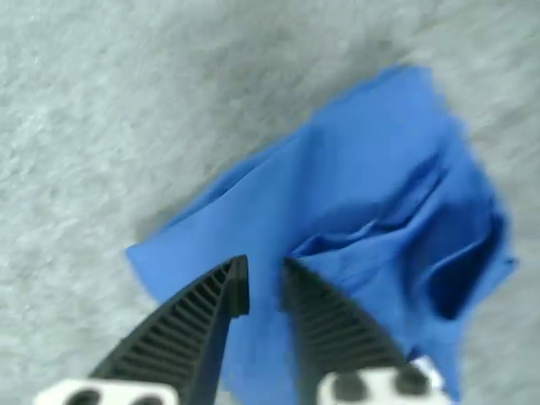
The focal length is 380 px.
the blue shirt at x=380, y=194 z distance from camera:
19.8 cm
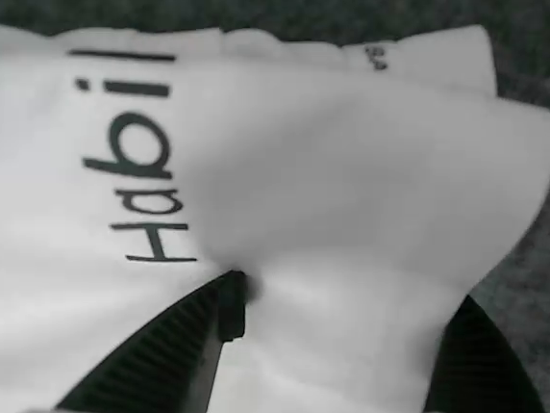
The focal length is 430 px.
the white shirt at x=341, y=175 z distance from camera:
10.9 cm
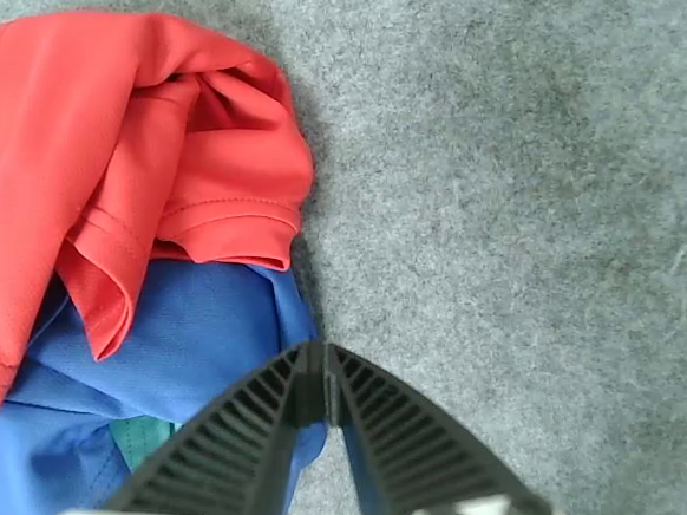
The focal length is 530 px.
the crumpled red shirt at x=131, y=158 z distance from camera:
19.7 cm
